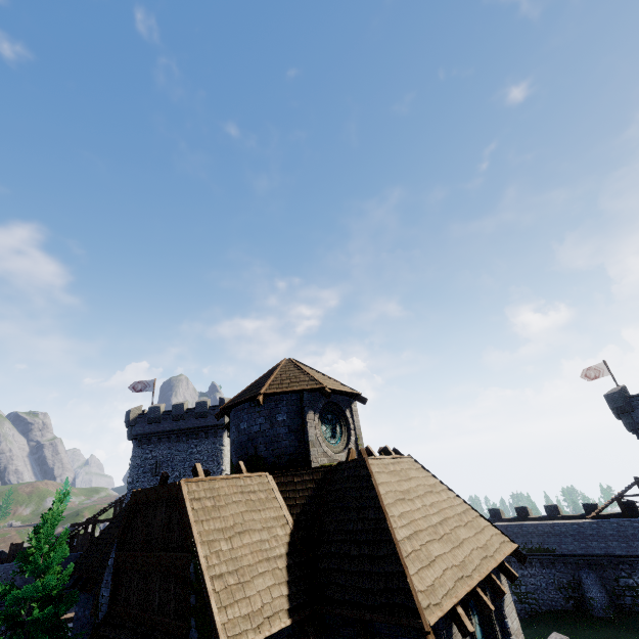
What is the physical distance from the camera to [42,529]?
51.1 ft

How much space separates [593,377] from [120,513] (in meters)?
45.1

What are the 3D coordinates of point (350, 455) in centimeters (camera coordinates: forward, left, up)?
(1097, -101, -475)

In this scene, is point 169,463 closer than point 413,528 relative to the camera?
No

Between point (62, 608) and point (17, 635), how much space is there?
1753 mm

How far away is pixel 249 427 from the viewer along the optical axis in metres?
12.4

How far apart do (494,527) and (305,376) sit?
8510 millimetres

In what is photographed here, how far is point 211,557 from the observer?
24.4 ft

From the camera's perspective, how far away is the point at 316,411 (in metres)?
12.6

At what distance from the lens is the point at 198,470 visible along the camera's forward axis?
9400 mm

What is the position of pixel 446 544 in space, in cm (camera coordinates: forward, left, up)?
(882, -341, -622)

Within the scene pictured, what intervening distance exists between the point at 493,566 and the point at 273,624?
6.24 m

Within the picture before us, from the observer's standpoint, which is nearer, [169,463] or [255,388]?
[255,388]

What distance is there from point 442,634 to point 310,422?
6.55 m

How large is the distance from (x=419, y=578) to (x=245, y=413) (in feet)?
25.6

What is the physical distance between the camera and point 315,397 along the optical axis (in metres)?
13.0

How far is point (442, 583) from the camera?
7438mm

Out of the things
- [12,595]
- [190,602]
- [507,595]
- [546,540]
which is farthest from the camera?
[546,540]

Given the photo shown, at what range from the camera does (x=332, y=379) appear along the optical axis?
14.9m

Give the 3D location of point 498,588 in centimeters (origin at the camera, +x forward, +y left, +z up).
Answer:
(883, -482, -742)

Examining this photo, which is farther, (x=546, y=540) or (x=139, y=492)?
(x=546, y=540)

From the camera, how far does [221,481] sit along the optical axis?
943 centimetres

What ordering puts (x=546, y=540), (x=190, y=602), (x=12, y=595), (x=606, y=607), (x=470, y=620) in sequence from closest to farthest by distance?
(x=190, y=602)
(x=470, y=620)
(x=12, y=595)
(x=606, y=607)
(x=546, y=540)
